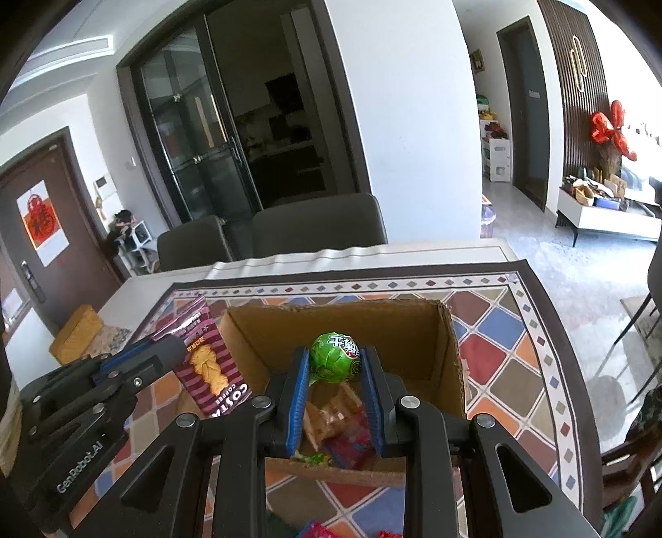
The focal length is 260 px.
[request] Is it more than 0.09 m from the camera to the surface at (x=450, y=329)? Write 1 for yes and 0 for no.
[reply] 1
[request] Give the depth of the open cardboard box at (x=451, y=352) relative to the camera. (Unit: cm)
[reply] approx. 18.2 cm
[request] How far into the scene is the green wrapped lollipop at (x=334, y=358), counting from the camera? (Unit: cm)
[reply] approx. 11.4 cm
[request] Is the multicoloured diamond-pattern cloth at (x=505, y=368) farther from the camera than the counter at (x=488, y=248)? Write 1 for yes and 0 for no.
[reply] 0
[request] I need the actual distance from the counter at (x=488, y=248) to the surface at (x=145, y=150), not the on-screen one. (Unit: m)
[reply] approx. 2.121 m
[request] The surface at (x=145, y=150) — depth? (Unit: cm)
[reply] approx. 129.3 cm
